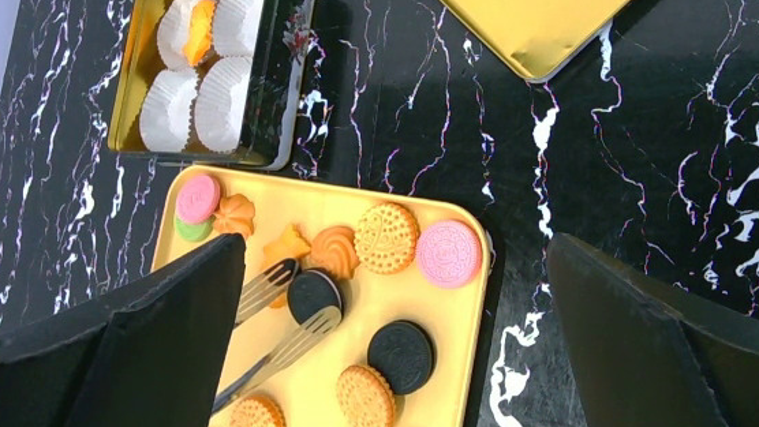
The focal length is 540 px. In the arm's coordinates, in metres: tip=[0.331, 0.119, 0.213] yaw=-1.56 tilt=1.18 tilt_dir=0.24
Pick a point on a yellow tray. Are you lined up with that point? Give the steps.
Yellow tray: at (452, 321)
Where the gripper would land if lowered straight down: (560, 279)
Gap right in the picture ≈ -0.069 m
Gap up in the picture ≈ -0.024 m
Picture right, in the arm's axes = (cos(yaw), sin(yaw)) = (cos(-1.56), sin(-1.56)) = (0.011, -1.000)
Picture up, in the arm's axes = (-sin(yaw), cos(yaw)) = (1.000, 0.011)
Move = gap right * picture right + gap up * picture up = -0.069 * (0.011, -1.000) + (-0.024) * (1.000, 0.011) = (-0.025, 0.069) m
Target = tip + move = (0.331, 0.119) + (-0.025, 0.069) = (0.306, 0.188) m
Distance to move = sqrt((-0.025)^2 + 0.069^2) = 0.073 m
Lined up (within 0.02 m)? 0.073 >= 0.02, so no
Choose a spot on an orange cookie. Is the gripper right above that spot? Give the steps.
Orange cookie: at (201, 25)
Where the gripper would land if lowered straight down: (560, 279)
Gap right in the picture ≈ -0.294 m
Gap up in the picture ≈ 0.235 m
Picture right, in the arm's axes = (cos(yaw), sin(yaw)) = (cos(-1.56), sin(-1.56)) = (0.011, -1.000)
Picture up, in the arm's axes = (-sin(yaw), cos(yaw)) = (1.000, 0.011)
Move = gap right * picture right + gap up * picture up = -0.294 * (0.011, -1.000) + 0.235 * (1.000, 0.011) = (0.232, 0.297) m
Target = tip + move = (0.331, 0.119) + (0.232, 0.297) = (0.563, 0.416) m
Distance to move = sqrt(0.232^2 + 0.297^2) = 0.377 m
Lined up (within 0.02 m)? 0.377 >= 0.02, so no
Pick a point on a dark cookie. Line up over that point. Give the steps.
Dark cookie: at (316, 296)
Where the gripper would land if lowered straight down: (560, 279)
Gap right in the picture ≈ -0.164 m
Gap up in the picture ≈ -0.007 m
Picture right, in the arm's axes = (cos(yaw), sin(yaw)) = (cos(-1.56), sin(-1.56)) = (0.011, -1.000)
Picture up, in the arm's axes = (-sin(yaw), cos(yaw)) = (1.000, 0.011)
Move = gap right * picture right + gap up * picture up = -0.164 * (0.011, -1.000) + (-0.007) * (1.000, 0.011) = (-0.009, 0.164) m
Target = tip + move = (0.331, 0.119) + (-0.009, 0.164) = (0.322, 0.283) m
Distance to move = sqrt((-0.009)^2 + 0.164^2) = 0.164 m
Lined up before the move (within 0.02 m)? 0.164 >= 0.02, so no
